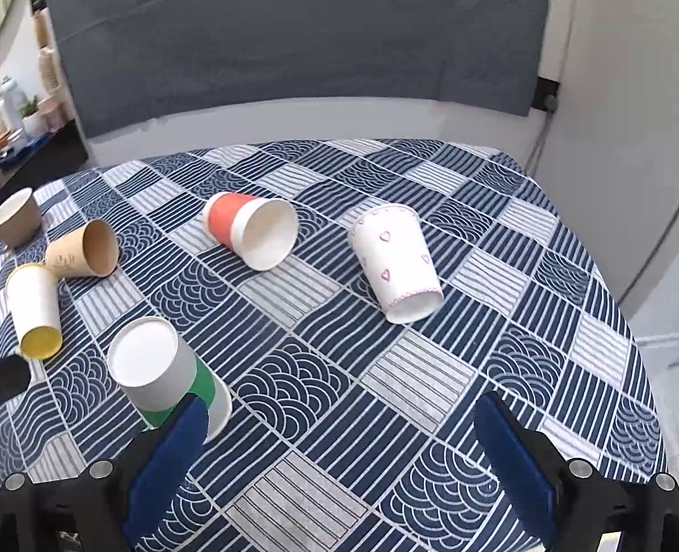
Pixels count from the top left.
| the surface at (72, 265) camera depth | 32 centimetres |
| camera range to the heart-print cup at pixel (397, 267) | 28 centimetres |
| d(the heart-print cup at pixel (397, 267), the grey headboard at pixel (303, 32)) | 60 centimetres |
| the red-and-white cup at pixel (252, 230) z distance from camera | 32 centimetres |
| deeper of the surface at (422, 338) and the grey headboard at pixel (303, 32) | the grey headboard at pixel (303, 32) |
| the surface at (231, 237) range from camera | 33 centimetres |
